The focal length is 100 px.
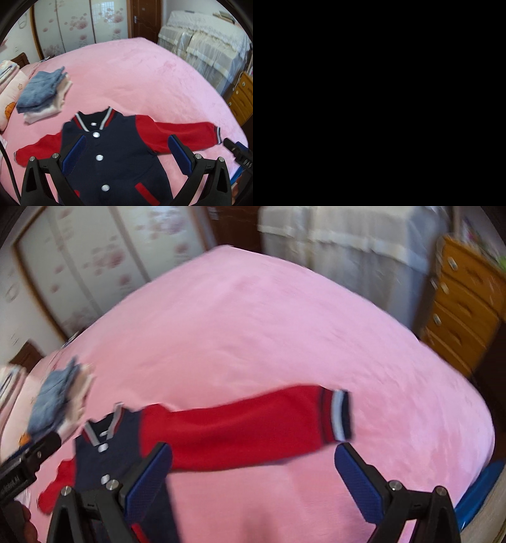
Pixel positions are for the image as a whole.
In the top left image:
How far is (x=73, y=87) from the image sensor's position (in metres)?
0.45

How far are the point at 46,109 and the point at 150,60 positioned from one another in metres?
0.66

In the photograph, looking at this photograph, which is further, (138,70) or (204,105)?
(138,70)

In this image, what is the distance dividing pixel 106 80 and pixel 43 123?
0.37 m

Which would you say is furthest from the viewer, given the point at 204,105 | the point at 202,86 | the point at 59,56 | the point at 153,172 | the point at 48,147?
the point at 59,56

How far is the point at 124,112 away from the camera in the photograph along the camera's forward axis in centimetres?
33.2

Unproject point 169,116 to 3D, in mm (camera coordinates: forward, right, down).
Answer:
(310, 150, 28)

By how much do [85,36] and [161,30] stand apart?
1512 millimetres

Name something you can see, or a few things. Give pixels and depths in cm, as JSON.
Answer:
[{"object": "jacket", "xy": [114, 150], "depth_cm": 24.2}, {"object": "pink bed", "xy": [134, 76], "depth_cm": 47.3}]

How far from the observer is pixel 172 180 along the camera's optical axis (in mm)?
177

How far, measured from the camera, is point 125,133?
0.888 feet

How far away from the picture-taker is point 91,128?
0.961 feet

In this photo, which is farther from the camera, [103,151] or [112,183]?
[103,151]

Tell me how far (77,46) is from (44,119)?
1938mm

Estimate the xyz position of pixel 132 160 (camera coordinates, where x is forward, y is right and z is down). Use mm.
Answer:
(221, 18, 132)

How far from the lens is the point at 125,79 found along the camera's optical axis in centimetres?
45.8

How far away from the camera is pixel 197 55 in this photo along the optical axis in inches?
30.85

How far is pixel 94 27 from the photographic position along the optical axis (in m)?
1.38
